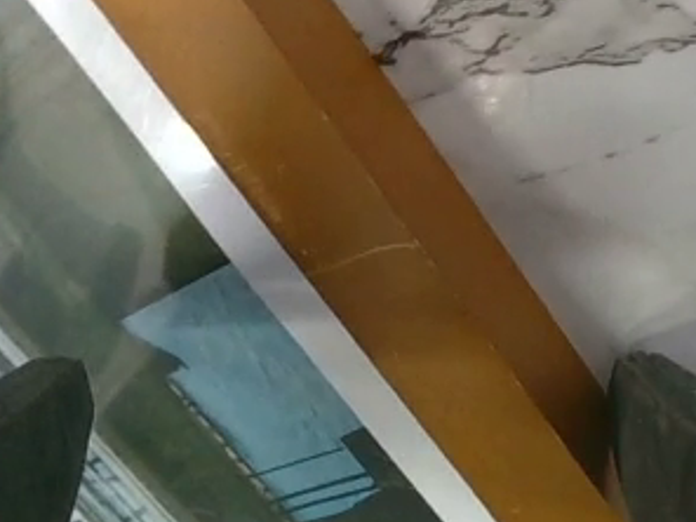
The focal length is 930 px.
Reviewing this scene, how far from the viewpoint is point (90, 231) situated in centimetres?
16.3

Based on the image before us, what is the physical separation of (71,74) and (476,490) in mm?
92

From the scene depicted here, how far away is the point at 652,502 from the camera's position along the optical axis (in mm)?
127

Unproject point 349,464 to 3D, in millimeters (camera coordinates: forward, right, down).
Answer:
(171, 0, 37)

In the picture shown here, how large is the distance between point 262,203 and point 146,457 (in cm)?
8.0

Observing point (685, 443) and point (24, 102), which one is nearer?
point (685, 443)

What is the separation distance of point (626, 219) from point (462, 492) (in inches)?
2.31

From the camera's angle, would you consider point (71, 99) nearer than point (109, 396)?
Yes

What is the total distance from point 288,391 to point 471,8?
76 millimetres

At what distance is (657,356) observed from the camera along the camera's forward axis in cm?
13.5

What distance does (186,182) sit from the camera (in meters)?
0.151

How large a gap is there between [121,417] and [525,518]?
85mm

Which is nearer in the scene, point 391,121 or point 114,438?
point 391,121

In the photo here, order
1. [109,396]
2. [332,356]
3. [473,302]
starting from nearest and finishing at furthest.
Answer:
[473,302] → [332,356] → [109,396]

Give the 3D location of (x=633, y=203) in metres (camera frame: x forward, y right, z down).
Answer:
(0.134, 0.042, -0.008)

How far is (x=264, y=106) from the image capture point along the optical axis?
0.126 m

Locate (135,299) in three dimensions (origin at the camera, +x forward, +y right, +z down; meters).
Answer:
(0.169, -0.038, 0.007)

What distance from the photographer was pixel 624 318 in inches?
5.71

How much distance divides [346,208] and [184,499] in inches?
3.64

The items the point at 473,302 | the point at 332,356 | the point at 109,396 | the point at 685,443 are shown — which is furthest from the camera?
the point at 109,396

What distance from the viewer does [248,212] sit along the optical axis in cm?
14.9

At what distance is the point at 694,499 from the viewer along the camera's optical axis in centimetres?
10.9

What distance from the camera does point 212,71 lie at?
126 mm
